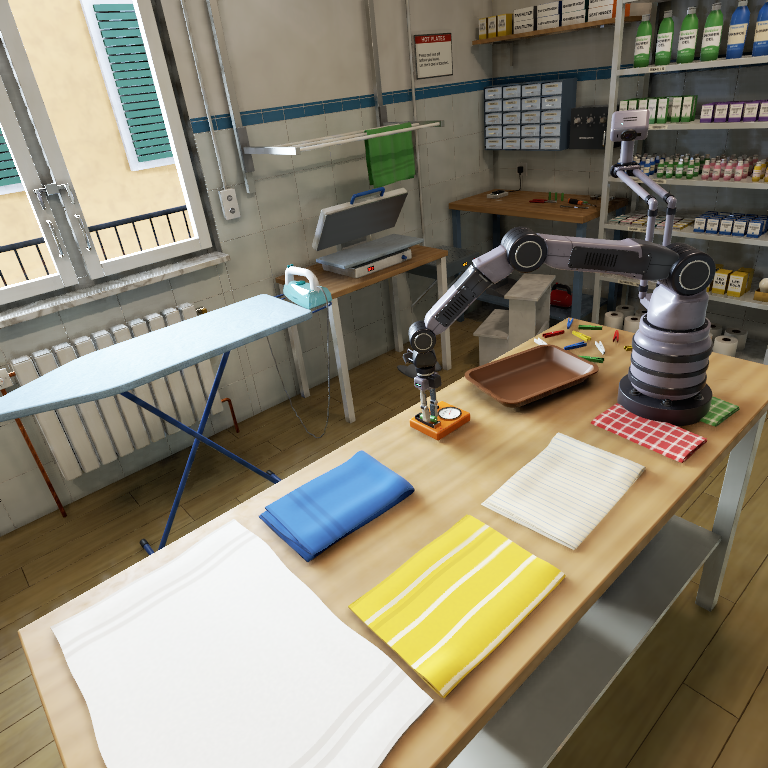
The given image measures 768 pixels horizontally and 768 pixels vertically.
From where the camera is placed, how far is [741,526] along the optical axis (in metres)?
2.127

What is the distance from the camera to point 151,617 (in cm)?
95.7

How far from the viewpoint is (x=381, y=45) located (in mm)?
3076

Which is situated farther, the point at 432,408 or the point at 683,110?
the point at 683,110

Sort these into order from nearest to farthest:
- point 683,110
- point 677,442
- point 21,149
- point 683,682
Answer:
point 677,442 → point 683,682 → point 21,149 → point 683,110

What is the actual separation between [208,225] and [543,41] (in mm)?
2302

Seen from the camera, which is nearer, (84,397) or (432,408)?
(432,408)

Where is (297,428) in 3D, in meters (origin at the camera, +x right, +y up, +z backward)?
(-0.476, -0.245, -3.073)

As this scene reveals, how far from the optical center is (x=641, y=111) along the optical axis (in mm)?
1461

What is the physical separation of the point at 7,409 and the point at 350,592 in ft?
4.326

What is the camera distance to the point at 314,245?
2877mm

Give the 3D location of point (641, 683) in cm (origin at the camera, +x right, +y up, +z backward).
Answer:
(75.6, -87.9, -164.0)

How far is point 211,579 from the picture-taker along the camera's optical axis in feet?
3.343

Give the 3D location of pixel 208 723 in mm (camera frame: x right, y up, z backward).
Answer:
(-246, -476, -784)

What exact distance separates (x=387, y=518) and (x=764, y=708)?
1291mm

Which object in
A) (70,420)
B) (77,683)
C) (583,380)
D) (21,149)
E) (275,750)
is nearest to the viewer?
(275,750)

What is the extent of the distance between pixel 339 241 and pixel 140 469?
1.571 metres

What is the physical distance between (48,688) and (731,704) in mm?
1699

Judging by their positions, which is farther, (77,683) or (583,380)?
(583,380)

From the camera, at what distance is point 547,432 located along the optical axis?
4.328 feet

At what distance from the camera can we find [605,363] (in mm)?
1584

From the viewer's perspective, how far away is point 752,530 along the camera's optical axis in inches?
82.86

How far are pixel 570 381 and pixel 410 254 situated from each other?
1790 mm
